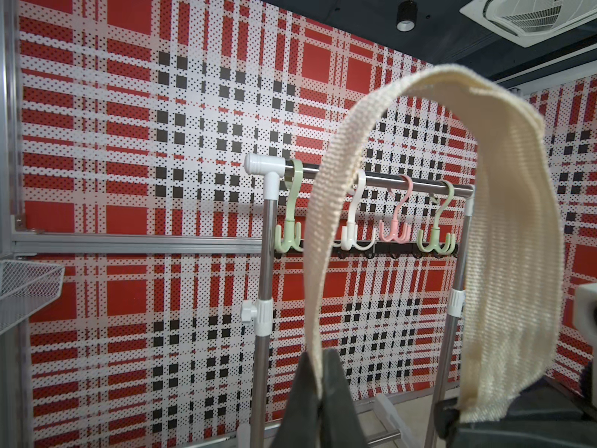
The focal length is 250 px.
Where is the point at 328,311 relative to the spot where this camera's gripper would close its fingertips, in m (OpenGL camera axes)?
(0.080, -0.181, -0.614)

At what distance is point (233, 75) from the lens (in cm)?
53.6

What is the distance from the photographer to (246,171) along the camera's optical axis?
0.349m

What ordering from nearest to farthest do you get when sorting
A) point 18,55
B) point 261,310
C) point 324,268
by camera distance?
point 324,268 < point 261,310 < point 18,55

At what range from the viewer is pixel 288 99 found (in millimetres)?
574

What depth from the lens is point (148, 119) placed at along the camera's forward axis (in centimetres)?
50.6

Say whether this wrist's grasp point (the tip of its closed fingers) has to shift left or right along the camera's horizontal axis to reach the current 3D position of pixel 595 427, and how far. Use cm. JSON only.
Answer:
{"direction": "right", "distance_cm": 15.8}

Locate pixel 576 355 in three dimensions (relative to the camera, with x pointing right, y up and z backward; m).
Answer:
(0.733, -0.326, -0.610)

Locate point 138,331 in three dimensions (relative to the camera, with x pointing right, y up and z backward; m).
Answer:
(-0.337, -0.213, -0.563)

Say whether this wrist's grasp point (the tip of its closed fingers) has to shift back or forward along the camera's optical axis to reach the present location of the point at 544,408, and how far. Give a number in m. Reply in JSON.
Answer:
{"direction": "forward", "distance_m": 0.045}

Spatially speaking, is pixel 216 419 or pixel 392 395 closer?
pixel 216 419

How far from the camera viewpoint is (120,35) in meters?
0.476

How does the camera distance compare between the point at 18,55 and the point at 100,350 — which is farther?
the point at 100,350

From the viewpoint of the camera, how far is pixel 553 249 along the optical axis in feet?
0.355

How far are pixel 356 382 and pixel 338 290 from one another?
1.017 ft

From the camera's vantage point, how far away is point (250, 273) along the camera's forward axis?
618 millimetres

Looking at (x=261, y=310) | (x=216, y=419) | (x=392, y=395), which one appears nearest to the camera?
(x=261, y=310)

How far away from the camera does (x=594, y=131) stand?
1.929 ft

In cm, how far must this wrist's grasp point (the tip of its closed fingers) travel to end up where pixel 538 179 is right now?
11.9

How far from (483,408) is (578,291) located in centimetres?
9.3

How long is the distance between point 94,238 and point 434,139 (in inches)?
33.06

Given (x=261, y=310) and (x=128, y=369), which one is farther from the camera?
(x=128, y=369)

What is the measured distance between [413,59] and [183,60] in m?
0.565

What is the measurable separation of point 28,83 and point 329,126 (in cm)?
55.0

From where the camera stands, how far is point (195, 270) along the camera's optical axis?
57.7 centimetres

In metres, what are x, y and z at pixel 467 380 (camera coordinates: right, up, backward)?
(0.097, -0.083, -0.137)

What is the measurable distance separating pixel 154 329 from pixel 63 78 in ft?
1.547
